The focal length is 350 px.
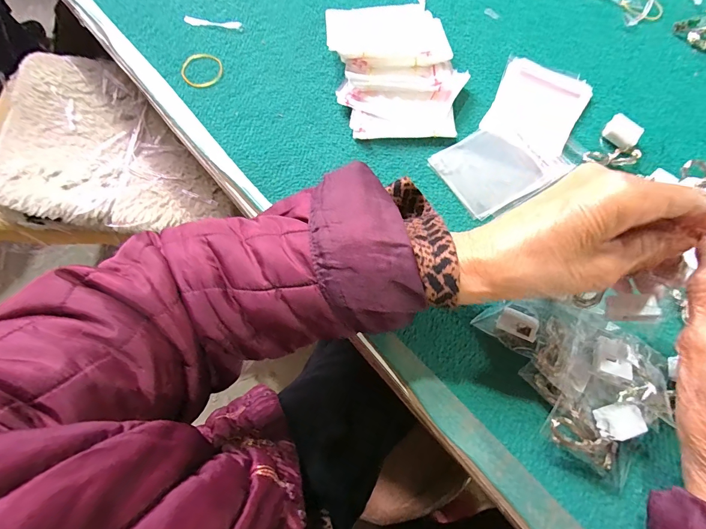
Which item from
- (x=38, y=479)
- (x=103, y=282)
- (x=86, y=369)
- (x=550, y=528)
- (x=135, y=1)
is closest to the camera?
(x=38, y=479)

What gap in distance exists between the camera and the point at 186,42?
37.6cm

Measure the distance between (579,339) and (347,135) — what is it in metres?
0.25

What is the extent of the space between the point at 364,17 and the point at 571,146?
0.23 m

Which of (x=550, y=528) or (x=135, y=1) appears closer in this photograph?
(x=550, y=528)

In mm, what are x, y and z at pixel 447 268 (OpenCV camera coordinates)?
(54, 2, 202)

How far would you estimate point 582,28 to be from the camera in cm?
37.9

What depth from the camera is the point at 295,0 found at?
0.40m

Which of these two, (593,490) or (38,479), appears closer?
(38,479)

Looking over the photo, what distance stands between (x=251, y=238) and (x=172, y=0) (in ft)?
1.15

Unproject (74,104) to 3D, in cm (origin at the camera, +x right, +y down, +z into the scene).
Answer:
(-45.3, -26.0, 57.5)

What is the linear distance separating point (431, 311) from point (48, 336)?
9.08 inches

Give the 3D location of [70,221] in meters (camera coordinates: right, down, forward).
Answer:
(-0.394, -0.060, 0.493)

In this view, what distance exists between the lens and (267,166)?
0.32 meters

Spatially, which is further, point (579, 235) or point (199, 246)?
point (199, 246)

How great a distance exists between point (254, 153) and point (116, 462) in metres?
0.26

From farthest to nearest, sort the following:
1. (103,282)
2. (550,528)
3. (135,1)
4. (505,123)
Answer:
(135,1) → (505,123) → (550,528) → (103,282)

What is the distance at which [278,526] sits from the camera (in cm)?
19.4

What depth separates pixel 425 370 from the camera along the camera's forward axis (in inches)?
10.11

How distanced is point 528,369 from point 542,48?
334 millimetres

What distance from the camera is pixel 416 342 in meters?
0.27

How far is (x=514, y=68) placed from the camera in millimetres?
353

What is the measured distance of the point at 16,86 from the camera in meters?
0.57
